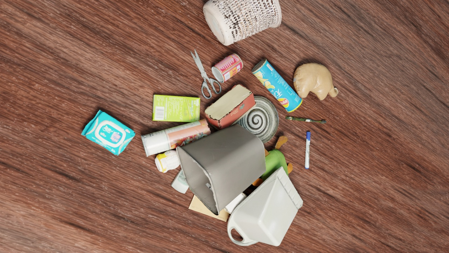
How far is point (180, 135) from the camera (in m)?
1.005
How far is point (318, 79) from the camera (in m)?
1.210
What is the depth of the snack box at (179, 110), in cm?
107.0
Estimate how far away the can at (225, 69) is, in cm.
111.2
